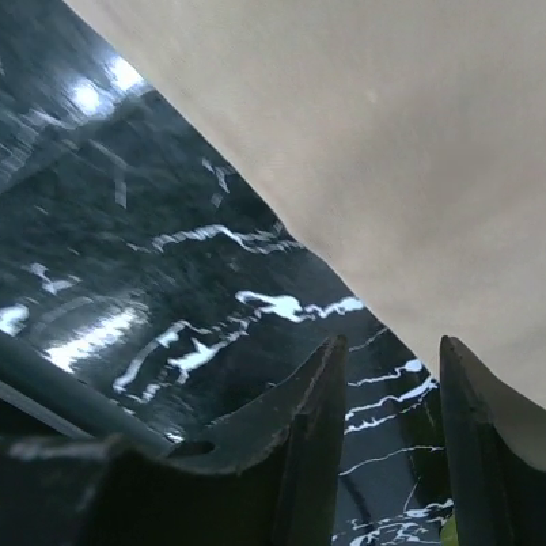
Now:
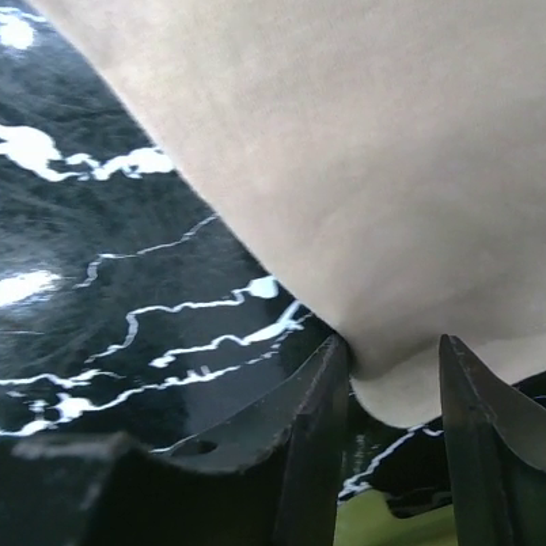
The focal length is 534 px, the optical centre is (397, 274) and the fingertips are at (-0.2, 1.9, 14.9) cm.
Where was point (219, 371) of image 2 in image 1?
[382, 419]
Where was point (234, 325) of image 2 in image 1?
[394, 390]
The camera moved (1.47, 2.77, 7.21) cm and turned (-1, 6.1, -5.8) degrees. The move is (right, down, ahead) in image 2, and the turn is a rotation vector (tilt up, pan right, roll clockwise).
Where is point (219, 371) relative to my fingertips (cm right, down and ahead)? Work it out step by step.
Same point in image 1: (382, 419)
Lens distortion: small
Without the rotation = (382, 419) rotated by (1, -6.1, 5.8) degrees = (311, 405)
Disparity in x = 311 - 219 = 92 px
Pixels from centre = 311 - 397 = -86 px
Depth = (focal length * move right - pixels from centre * move ahead) / disparity = (534 * 1.47 - (-86) * 7.21) / 92 = (784.98 - (-620.06)) / 92 = 1405.04 / 92 = 15.3 cm
Right of the camera = (x - centre x) * depth / focal length = (219 - 397) * 15.3 / 534 = -5.1 cm
Down from the camera = (y - centre y) * depth / focal length = (371 - 274) * 15.3 / 534 = 2.8 cm
From the fingertips = (right, down, depth) - fingertips = (-5.1, 2.8, 15.3) - (-0.2, 1.9, 14.9) = (-4.9, 0.9, 0.4) cm
Would closing now pinch that exact spot? maybe
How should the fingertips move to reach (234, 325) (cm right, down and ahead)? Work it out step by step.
Same point in image 1: (394, 390)
Lens distortion: small
Without the rotation = (394, 390) rotated by (1, -6.1, 5.8) degrees = (326, 377)
Disparity in x = 326 - 234 = 92 px
Pixels from centre = 326 - 397 = -71 px
Depth = (focal length * move right - pixels from centre * move ahead) / disparity = (534 * 1.47 - (-71) * 7.21) / 92 = (784.98 - (-511.91)) / 92 = 1296.89 / 92 = 14.1 cm
Right of the camera = (x - centre x) * depth / focal length = (234 - 397) * 14.1 / 534 = -4.3 cm
Down from the camera = (y - centre y) * depth / focal length = (325 - 274) * 14.1 / 534 = 1.3 cm
From the fingertips = (right, down, depth) - fingertips = (-4.3, 1.3, 14.1) - (-0.2, 1.9, 14.9) = (-4.1, -0.6, -0.8) cm
Would closing now pinch that exact spot? maybe
